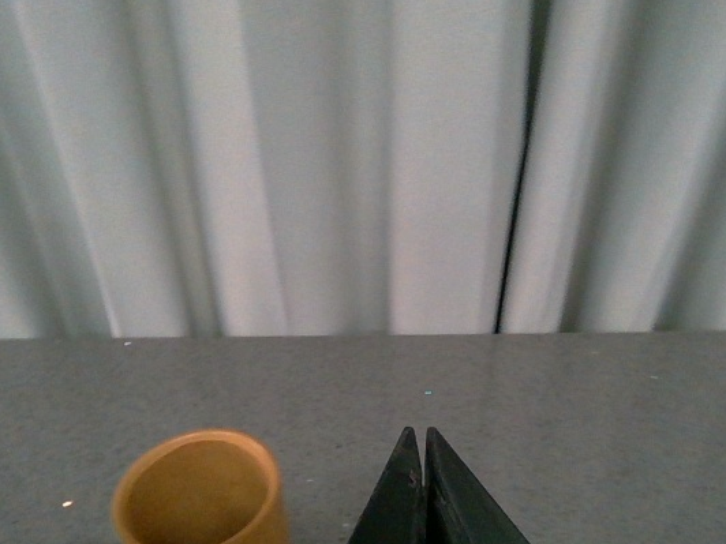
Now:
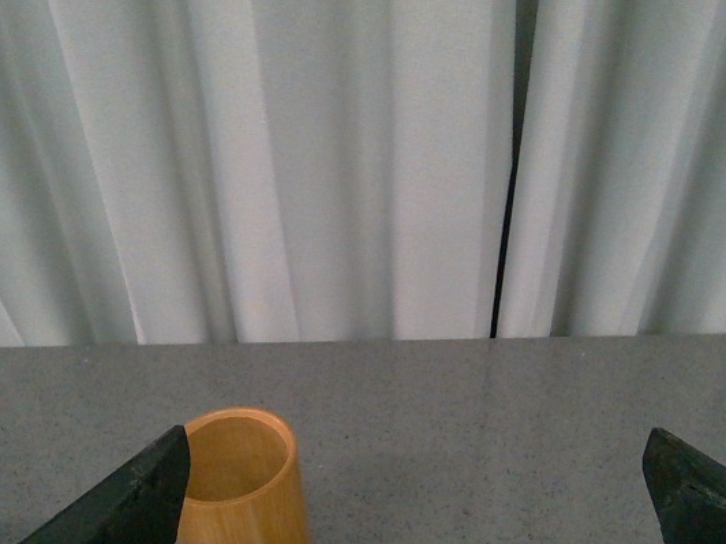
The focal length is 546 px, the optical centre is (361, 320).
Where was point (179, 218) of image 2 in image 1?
[155, 201]
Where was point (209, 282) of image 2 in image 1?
[190, 271]
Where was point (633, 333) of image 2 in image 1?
[647, 329]
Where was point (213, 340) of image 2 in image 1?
[195, 333]
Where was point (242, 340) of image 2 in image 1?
[226, 333]
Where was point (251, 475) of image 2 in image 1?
[229, 502]
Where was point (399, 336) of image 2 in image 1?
[396, 330]
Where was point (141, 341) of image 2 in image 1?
[116, 334]
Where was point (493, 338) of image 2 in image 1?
[497, 334]
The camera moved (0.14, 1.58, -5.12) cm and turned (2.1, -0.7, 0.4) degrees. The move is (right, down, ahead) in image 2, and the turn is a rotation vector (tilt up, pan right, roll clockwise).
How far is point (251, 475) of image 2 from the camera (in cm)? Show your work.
Same point in image 1: (229, 502)
Lens distortion: small
Corrected for the turn = (229, 502) rotated by (-2.1, 0.7, -0.4) degrees = (236, 525)
Parallax in y = 525 − 475 = 50 px
Pixels from centre = 525 − 320 = 205 px
Depth = (focal length × move down − pixels from centre × move ahead) ÷ parallax = (546 × 1.58 − 205 × (-5.12)) ÷ 50 = (862.68 − (-1049.6)) ÷ 50 = 1912.28 ÷ 50 = 38.2 cm
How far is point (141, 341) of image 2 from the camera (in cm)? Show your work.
Same point in image 1: (116, 334)
Lens distortion: small
Corrected for the turn = (116, 334) rotated by (-2.1, 0.7, -0.4) degrees = (124, 356)
Parallax in x = 124 − 141 = -17 px
Pixels from centre = 124 − 361 = -237 px
Depth = (focal length × move right − pixels from centre × move ahead) ÷ parallax = (546 × 0.14 − (-237) × (-5.12)) ÷ (-17) = (76.44 − 1213.44) ÷ (-17) = -1137 ÷ (-17) = 66.9 cm
